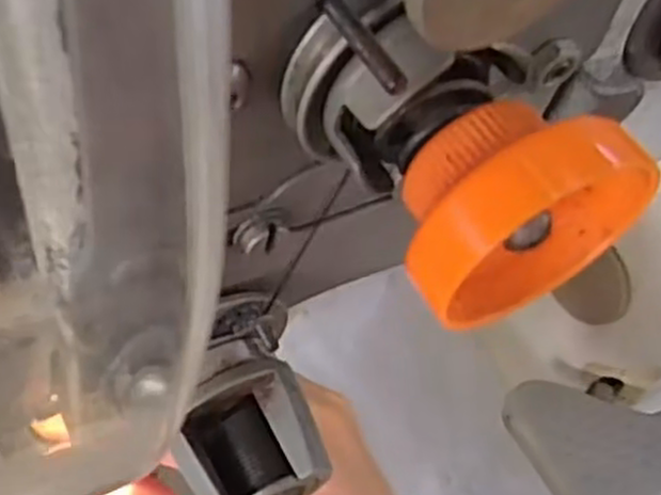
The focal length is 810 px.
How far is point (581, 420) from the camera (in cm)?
38.4

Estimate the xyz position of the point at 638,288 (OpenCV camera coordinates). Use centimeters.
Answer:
(12.2, 1.8, 35.1)

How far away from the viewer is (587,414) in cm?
38.6

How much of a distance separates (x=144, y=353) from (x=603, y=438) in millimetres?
314

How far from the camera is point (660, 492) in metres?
0.378

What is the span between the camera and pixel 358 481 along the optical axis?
243mm

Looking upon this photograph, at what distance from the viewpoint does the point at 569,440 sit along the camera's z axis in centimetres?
37.8

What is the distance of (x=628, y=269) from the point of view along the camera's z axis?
1.142 feet

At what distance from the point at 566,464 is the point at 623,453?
28 mm

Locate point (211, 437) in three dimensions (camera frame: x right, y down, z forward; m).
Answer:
(-0.018, 0.028, 0.117)

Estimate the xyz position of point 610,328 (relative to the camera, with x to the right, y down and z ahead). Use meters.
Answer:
(0.119, 0.036, 0.374)

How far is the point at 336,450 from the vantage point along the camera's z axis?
0.798 ft

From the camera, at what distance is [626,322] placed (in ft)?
1.204

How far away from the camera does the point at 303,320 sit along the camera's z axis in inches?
17.84
